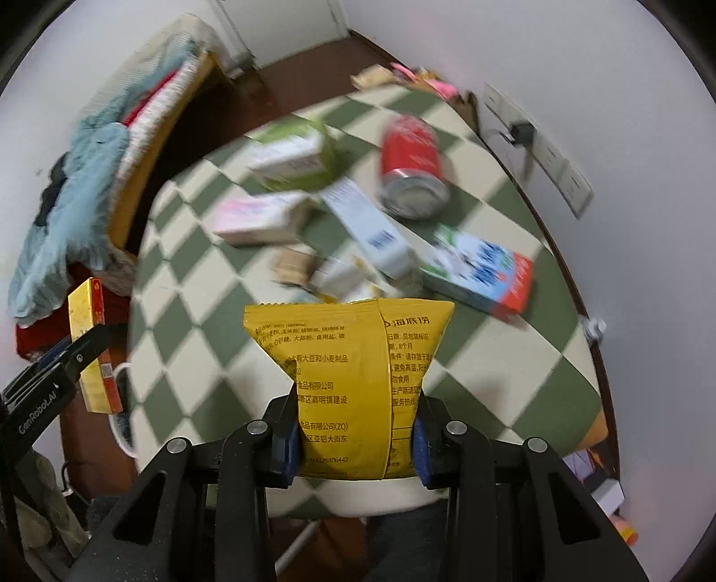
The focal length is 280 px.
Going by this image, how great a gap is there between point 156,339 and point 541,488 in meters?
0.402

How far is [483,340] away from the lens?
0.212m

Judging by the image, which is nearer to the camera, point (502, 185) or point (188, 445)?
point (188, 445)

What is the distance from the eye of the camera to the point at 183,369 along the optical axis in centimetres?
27.2

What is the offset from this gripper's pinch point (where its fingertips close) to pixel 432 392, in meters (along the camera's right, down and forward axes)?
(0.061, 0.035, 0.079)

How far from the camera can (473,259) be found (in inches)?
7.99

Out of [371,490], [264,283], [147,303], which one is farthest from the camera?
[147,303]

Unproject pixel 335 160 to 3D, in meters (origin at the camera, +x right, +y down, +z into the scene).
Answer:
(-0.025, -0.179, 0.312)

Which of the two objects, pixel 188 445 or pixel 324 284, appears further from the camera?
pixel 324 284

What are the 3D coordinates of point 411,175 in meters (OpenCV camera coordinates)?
(0.047, -0.110, 0.215)

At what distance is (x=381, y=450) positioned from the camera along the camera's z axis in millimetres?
84

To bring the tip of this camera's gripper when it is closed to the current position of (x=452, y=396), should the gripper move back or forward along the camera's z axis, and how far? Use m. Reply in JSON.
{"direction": "forward", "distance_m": 0.074}

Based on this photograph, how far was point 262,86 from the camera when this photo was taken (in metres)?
1.384

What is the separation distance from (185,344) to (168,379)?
53mm

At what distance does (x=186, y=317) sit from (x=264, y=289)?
118mm

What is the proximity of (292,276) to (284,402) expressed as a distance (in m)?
0.186

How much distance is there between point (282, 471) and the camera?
6.3 cm

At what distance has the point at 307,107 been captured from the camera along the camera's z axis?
1.106 m

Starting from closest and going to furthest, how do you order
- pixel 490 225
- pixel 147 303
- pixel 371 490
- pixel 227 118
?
pixel 371 490, pixel 490 225, pixel 147 303, pixel 227 118

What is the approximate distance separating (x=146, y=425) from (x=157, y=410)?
1.46 inches

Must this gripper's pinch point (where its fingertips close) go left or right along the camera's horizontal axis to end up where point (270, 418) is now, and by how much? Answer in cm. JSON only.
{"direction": "left", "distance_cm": 2.9}

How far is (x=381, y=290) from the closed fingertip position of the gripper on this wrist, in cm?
12.9

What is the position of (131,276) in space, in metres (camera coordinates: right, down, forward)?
(-0.692, -0.087, 0.645)

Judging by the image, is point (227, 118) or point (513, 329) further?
point (227, 118)

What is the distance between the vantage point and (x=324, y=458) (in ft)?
0.273

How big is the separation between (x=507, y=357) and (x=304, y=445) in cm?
18.6

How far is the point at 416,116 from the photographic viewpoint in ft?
1.049
